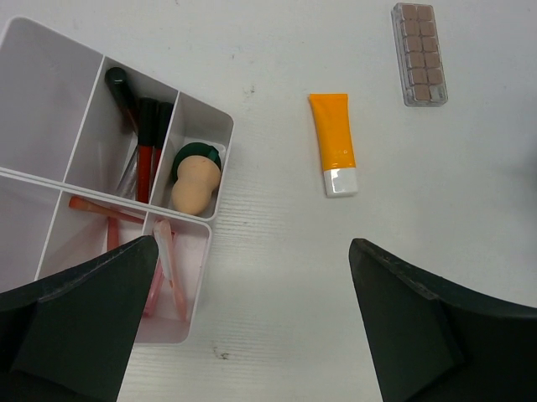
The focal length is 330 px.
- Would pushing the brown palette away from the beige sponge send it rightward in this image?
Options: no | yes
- yes
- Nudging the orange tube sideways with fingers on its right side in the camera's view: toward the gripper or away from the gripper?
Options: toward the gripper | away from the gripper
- toward the gripper
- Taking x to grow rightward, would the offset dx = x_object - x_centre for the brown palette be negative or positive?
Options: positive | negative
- positive
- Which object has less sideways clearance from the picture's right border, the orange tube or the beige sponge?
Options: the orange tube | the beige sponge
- the orange tube
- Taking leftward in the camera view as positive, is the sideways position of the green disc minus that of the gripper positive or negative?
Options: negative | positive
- positive
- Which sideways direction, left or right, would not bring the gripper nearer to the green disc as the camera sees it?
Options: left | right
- right
